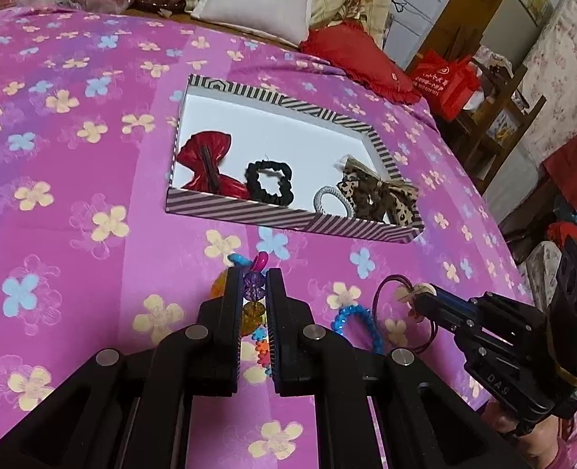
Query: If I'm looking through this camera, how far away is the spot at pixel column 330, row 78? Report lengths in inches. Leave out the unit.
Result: 26.4
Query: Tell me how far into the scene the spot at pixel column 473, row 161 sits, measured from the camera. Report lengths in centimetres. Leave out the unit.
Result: 122.2
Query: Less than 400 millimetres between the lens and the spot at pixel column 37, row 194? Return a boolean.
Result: True
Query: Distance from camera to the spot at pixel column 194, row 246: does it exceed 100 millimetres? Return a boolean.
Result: True
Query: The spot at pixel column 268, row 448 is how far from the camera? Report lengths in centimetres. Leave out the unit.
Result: 18.1
